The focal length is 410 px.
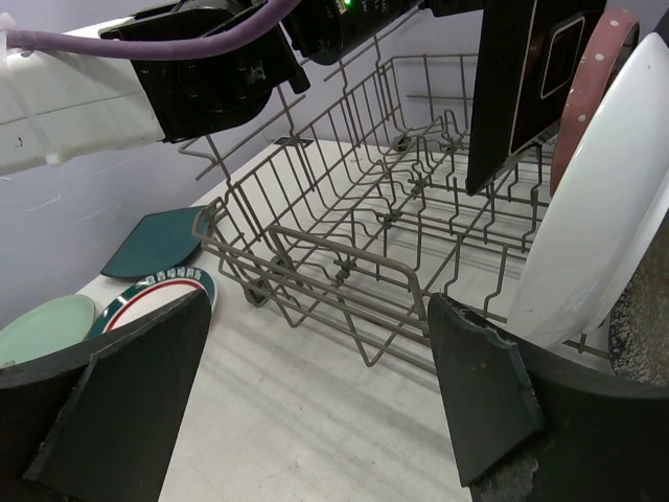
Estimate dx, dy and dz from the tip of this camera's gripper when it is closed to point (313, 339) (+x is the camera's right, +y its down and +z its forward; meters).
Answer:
(-0.020, 0.083, 0.348)

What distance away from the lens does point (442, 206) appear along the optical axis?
23.10 inches

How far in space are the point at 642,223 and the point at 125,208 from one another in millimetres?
820

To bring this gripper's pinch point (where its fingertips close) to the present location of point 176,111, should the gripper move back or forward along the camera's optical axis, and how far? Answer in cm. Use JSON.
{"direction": "forward", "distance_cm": 6.1}

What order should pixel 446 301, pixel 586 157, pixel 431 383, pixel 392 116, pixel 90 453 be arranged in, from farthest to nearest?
pixel 392 116 → pixel 431 383 → pixel 586 157 → pixel 446 301 → pixel 90 453

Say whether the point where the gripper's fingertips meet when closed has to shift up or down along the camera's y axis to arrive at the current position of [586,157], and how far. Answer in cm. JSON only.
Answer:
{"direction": "up", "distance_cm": 5.4}

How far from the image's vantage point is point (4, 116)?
196 mm

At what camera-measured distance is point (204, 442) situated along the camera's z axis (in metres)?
0.43

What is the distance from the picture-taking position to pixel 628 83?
156 mm

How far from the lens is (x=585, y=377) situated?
0.08m

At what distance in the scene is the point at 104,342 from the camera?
9.3cm

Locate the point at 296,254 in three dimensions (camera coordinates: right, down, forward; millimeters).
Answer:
(-59, -4, 626)

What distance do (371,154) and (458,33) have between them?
264 millimetres

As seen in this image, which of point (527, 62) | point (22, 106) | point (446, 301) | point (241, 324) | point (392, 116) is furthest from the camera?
point (392, 116)

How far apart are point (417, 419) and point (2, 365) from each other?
2.023ft

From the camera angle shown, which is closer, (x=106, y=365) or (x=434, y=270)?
(x=106, y=365)

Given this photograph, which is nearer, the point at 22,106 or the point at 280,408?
the point at 22,106

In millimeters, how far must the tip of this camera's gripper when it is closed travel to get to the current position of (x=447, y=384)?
53

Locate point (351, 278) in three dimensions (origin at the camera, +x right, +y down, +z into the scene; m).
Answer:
(0.022, 0.028, 0.531)

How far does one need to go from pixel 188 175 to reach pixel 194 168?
20 millimetres

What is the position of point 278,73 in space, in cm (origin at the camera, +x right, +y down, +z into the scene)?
(-2.9, -9.3, 20.8)

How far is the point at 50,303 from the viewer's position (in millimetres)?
673

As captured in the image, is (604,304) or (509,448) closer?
(509,448)

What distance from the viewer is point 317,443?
39.8 centimetres

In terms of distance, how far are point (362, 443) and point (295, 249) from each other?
1.072 ft

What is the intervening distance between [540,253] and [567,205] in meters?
0.02

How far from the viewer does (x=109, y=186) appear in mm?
754
